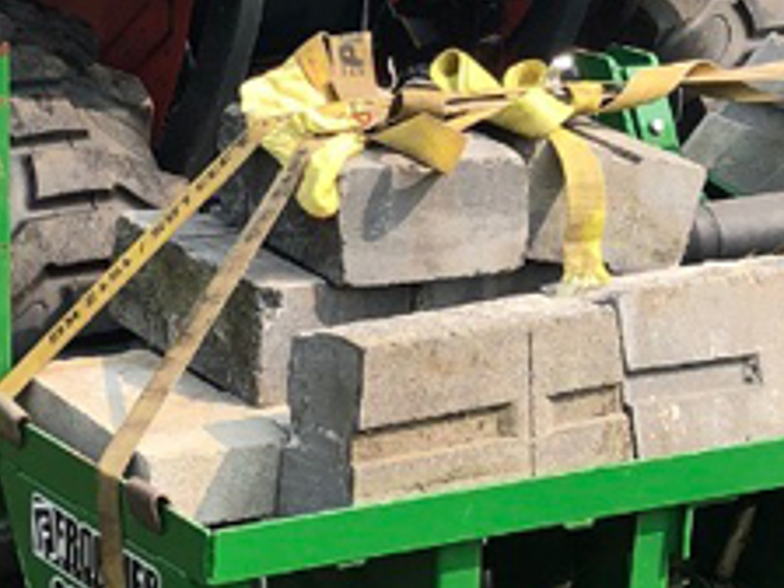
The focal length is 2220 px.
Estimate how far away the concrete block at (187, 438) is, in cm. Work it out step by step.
Endpoints: (33, 382), (278, 490)
Real span ≈ 37.3 cm
Span in the image = √((278 − 33)² + (490 − 382)²) = 268 px
Distance from the camera = focal length × real span ÷ span in the image = 2220 × 37.3 ÷ 268 = 309.0 cm
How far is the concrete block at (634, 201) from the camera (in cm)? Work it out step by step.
Endpoints: (528, 193), (704, 193)
Real span ≈ 26.6 cm
Span in the image = 704 − 528 = 176 px
Distance from the camera = focal length × real span ÷ span in the image = 2220 × 26.6 ÷ 176 = 335.5 cm
